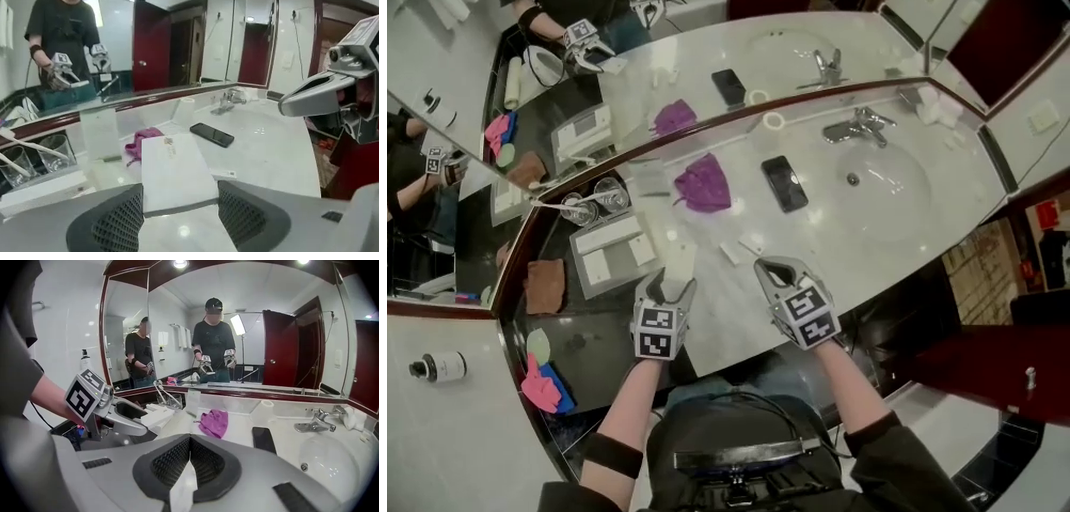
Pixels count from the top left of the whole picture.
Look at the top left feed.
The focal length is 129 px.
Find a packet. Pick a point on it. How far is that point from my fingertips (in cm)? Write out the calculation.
Where the fingertips would meet: at (187, 176), depth ≈ 11.0 cm
Packet: at (174, 172), depth ≈ 10.3 cm
Forward = object depth − fingertip depth = 10.3 − 11.0 = -0.7 cm
Right of the fingertips ≈ -1.1 cm
Down from the fingertips ≈ -0.8 cm
Distance = √(forward² + right² + down²) = √((-0.7)² + (-1.1)² + (-0.8)²) = 1.5 cm
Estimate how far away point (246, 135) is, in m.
0.52
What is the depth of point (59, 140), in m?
0.27
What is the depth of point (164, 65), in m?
2.00
